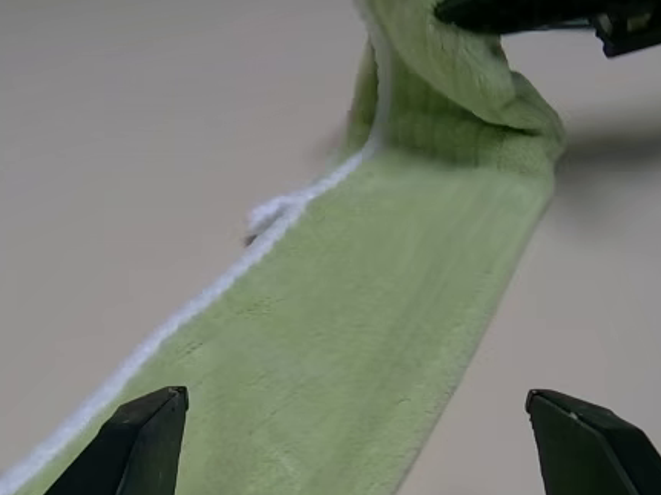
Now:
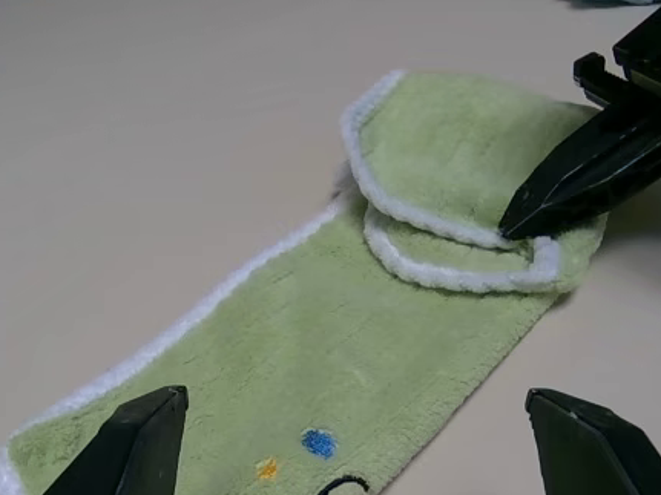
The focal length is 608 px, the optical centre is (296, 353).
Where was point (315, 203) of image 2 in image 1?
[225, 257]
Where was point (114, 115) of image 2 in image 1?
[3, 160]
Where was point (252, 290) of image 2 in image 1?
[162, 363]
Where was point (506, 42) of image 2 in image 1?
hidden
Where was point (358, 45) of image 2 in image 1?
[264, 71]
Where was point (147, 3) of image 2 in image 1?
[39, 31]
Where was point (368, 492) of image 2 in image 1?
out of view
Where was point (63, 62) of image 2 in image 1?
out of view
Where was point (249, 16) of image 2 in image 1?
[148, 42]
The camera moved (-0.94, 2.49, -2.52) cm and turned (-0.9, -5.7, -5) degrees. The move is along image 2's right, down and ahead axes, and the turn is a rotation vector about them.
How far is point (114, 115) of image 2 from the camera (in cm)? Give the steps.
Match in image 1: (3, 160)
Lens distortion: small
Corrected for the turn = (3, 160) rotated by (0.9, 5.7, 5) degrees = (90, 136)
Shift in x = 90 - 114 = -24 px
Pixels from centre = 90 - 296 = -206 px
Depth = (focal length × move right - pixels from centre × move ahead) / shift = (608 × (-0.94) - (-206) × (-2.52)) / (-24) = (-571.52 - 519.12) / (-24) = -1090.64 / (-24) = 45.4 cm
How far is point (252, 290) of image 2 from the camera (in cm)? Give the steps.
Match in image 1: (162, 363)
Lens distortion: small
Corrected for the turn = (162, 363) rotated by (0.9, 5.7, 5) degrees = (224, 344)
Shift in y = 344 - 290 = 54 px
Pixels from centre = 344 - 353 = -9 px
Depth = (focal length × move down - pixels from centre × move ahead) / shift = (608 × 2.49 - (-9) × (-2.52)) / 54 = (1513.92 - 22.68) / 54 = 1491.24 / 54 = 27.6 cm
